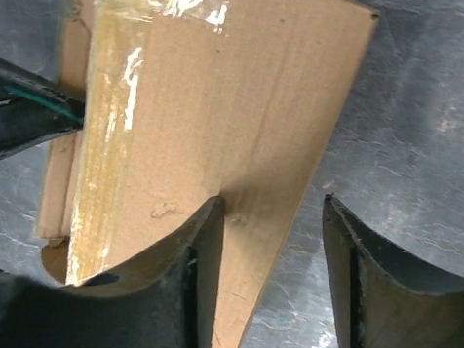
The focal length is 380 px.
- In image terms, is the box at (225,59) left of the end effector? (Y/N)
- Y
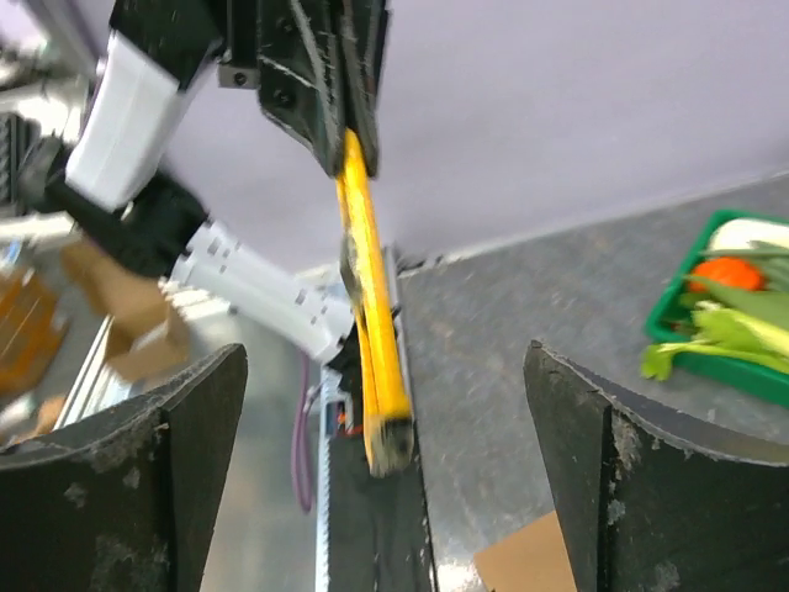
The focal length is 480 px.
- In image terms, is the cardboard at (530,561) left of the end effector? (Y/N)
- N
